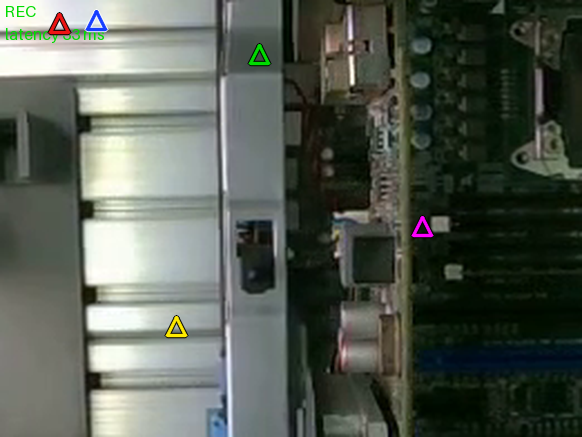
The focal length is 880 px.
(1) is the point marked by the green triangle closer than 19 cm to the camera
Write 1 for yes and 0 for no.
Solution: 0
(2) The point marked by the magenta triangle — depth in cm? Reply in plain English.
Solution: The camera is 38.3 cm from the point marked by the magenta triangle.
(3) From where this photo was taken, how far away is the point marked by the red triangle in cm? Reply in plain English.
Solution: About 41.0 cm from the camera.
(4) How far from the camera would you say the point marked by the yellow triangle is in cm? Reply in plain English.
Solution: Looks like 40.6 cm.
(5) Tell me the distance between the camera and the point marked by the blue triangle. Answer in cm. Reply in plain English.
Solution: Maybe 41.0 cm.
